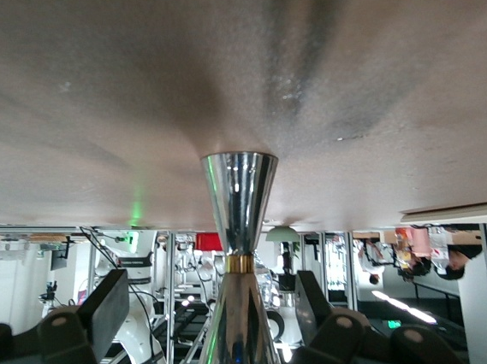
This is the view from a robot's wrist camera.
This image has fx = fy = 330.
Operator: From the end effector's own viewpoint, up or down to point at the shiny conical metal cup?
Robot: Up.
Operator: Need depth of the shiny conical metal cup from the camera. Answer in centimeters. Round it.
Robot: 16cm.
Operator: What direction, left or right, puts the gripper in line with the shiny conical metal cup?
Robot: Right.
